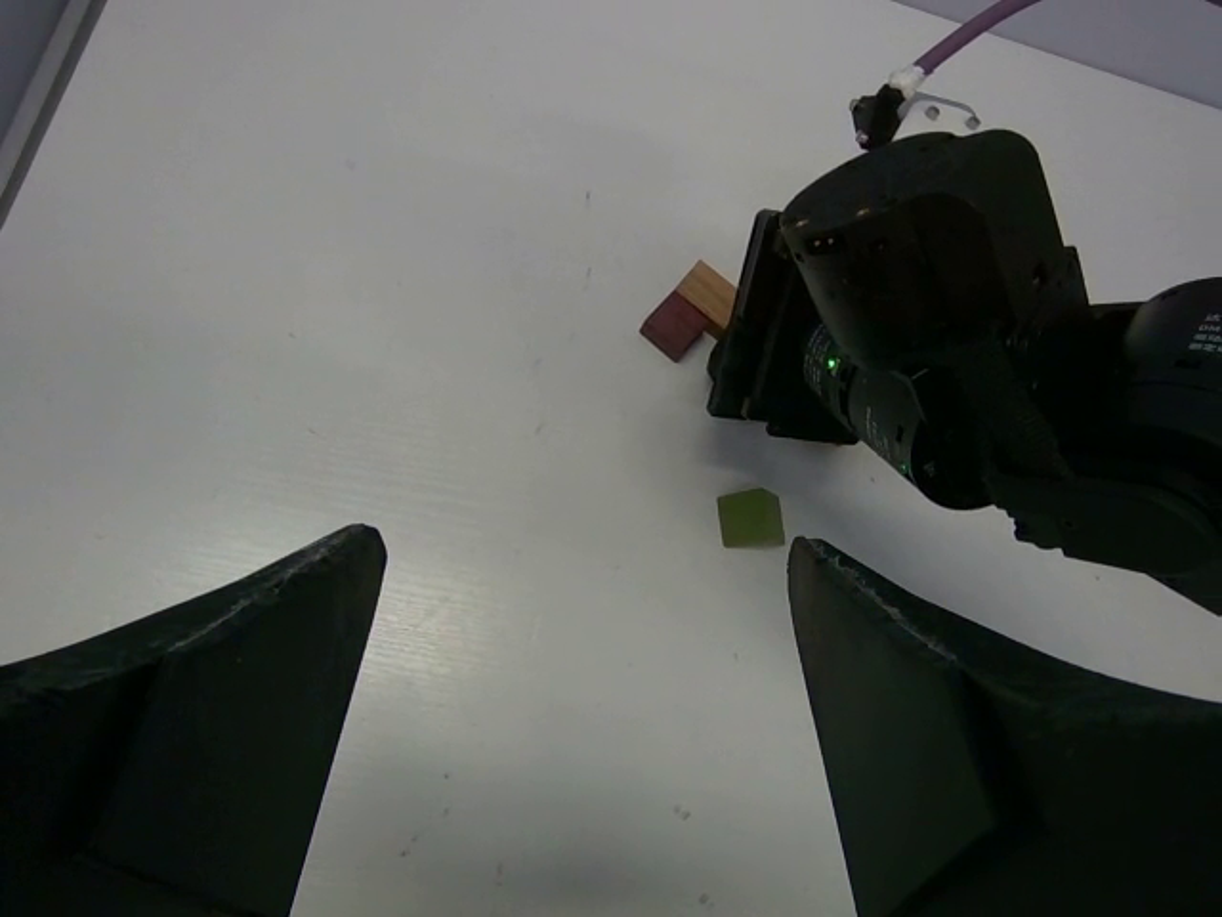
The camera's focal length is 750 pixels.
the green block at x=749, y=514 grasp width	35mm
